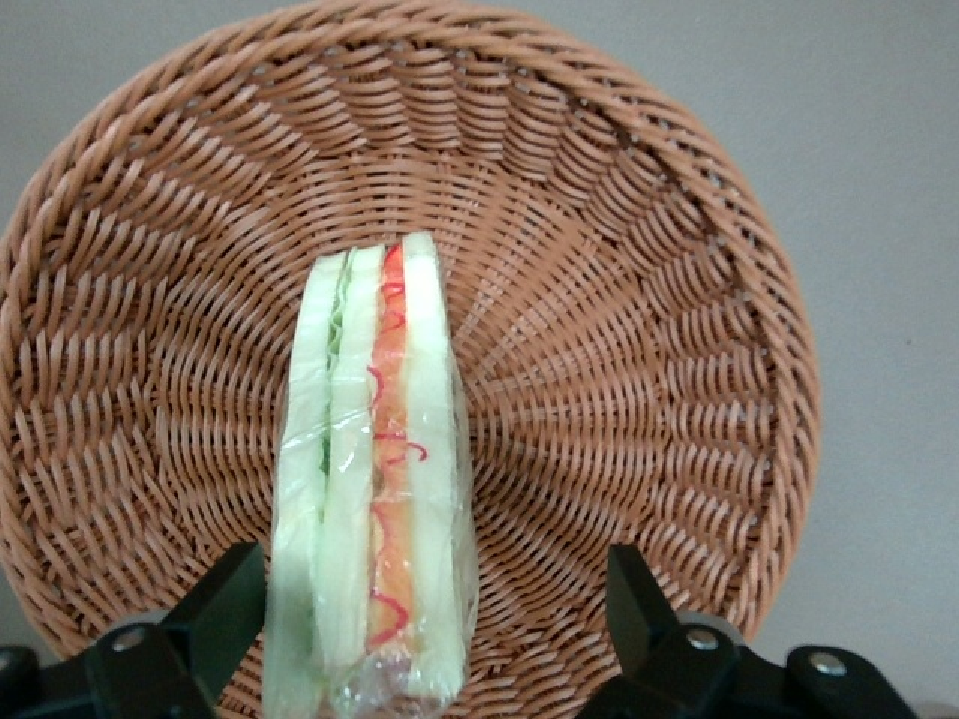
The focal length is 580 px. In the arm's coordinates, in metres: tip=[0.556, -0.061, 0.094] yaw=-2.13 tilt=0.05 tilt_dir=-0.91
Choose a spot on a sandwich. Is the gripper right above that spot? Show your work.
Sandwich: at (376, 480)
Going straight down, the gripper lands at: (440, 553)
Offset right in the image ≈ -0.015 m
Offset up in the image ≈ 0.025 m
Image right, in the arm's axes = (cos(yaw), sin(yaw)) = (cos(-2.13), sin(-2.13)) = (-0.531, -0.848)
Image up, in the arm's axes = (-sin(yaw), cos(yaw)) = (0.848, -0.531)
Move = offset right × image right + offset up × image up = -0.015 × (-0.531, -0.848) + 0.025 × (0.848, -0.531) = (0.029, -0.001) m
Target = tip + move = (0.556, -0.061) + (0.029, -0.001) = (0.585, -0.062) m
Distance to move = √(0.029² + (-0.001)²) = 0.029 m
Lined up (within 0.02 m)? 0.029 ≥ 0.02, so no
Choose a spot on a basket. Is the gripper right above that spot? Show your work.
Basket: at (645, 300)
Going straight down, the gripper lands at: (440, 553)
Offset right in the image ≈ 0.081 m
Offset up in the image ≈ 0.069 m
Image right, in the arm's axes = (cos(yaw), sin(yaw)) = (cos(-2.13), sin(-2.13)) = (-0.531, -0.848)
Image up, in the arm's axes = (-sin(yaw), cos(yaw)) = (0.848, -0.531)
Move = offset right × image right + offset up × image up = 0.081 × (-0.531, -0.848) + 0.069 × (0.848, -0.531) = (0.016, -0.105) m
Target = tip + move = (0.556, -0.061) + (0.016, -0.105) = (0.572, -0.166) m
Distance to move = √(0.016² + (-0.105)²) = 0.106 m
Lined up (within 0.02 m)? 0.106 ≥ 0.02, so no
